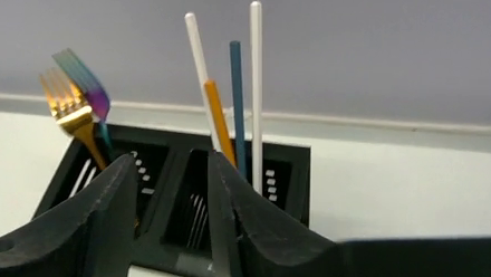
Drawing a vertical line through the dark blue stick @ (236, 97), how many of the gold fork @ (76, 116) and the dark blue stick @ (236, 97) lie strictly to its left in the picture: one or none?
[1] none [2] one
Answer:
2
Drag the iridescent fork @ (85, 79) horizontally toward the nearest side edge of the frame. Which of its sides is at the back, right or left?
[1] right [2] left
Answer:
1
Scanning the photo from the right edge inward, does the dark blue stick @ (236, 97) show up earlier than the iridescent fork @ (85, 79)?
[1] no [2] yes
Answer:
2
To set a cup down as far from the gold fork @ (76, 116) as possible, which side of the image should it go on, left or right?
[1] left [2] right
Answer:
2
